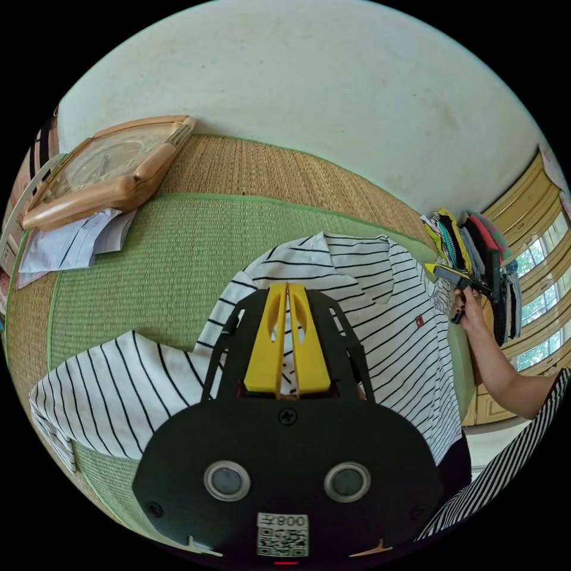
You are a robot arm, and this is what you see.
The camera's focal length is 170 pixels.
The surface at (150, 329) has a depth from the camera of 16.0cm.
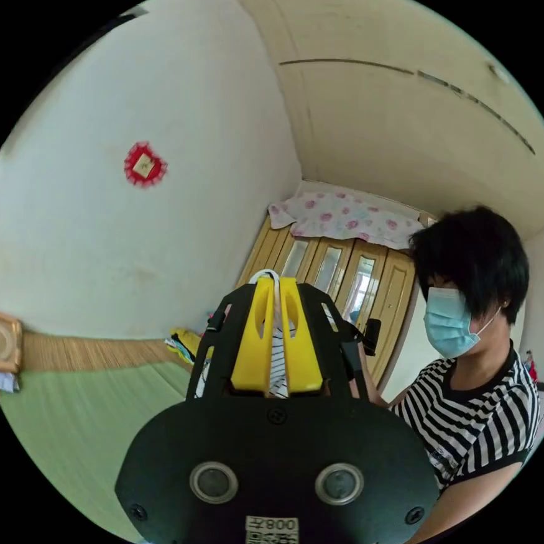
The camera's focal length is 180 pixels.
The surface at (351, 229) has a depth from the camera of 164.1cm.
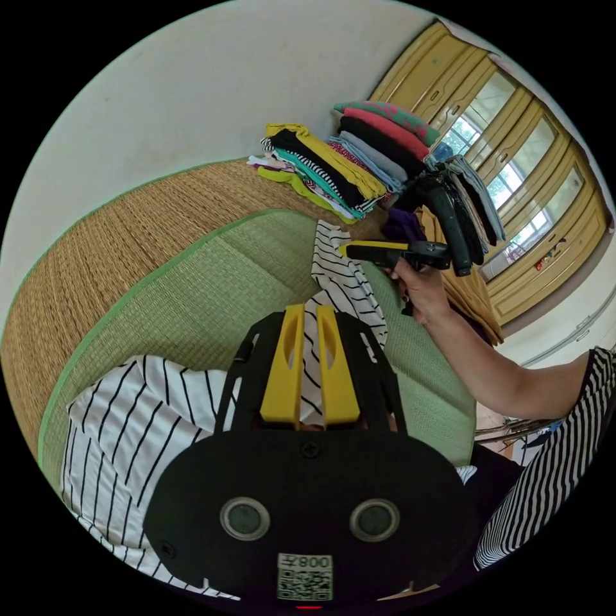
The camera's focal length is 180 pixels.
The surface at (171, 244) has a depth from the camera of 24.7cm.
